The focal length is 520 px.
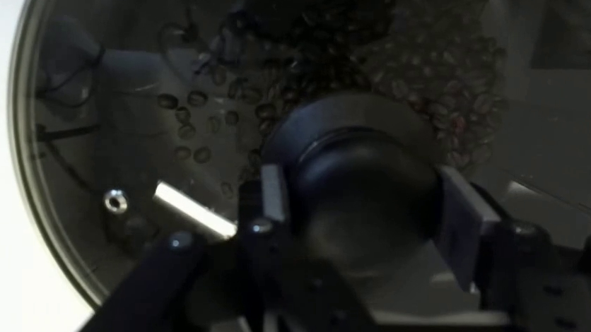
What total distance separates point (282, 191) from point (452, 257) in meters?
0.052

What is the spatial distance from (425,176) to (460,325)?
64 mm

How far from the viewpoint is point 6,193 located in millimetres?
325

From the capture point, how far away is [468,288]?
145 mm

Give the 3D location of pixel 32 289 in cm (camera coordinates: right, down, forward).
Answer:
(-18.4, 8.7, 35.7)

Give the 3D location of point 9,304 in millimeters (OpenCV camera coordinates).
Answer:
(-203, 99, 361)

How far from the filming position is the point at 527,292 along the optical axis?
0.330 feet

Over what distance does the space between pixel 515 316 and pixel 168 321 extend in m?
0.063

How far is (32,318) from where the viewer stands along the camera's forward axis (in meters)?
0.367

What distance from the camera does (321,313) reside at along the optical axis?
0.301 ft

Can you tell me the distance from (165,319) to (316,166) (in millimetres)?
73

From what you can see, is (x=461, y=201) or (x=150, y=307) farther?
(x=461, y=201)

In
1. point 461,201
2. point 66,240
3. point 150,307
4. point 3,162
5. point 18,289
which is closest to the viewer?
point 150,307

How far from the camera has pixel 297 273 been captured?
103 mm

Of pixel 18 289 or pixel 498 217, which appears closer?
pixel 498 217

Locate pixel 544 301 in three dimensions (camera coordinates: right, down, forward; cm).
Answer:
(4.5, 2.4, 9.8)

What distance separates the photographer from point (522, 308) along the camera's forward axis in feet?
0.318

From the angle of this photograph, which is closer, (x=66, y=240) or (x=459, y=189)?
(x=459, y=189)

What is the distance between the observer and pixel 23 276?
35.2 cm

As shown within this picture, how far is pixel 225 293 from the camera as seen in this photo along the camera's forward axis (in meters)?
0.117

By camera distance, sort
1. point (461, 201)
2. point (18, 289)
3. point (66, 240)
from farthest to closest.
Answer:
point (18, 289), point (66, 240), point (461, 201)

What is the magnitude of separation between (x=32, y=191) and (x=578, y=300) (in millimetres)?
191

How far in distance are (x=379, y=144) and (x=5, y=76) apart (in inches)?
9.65
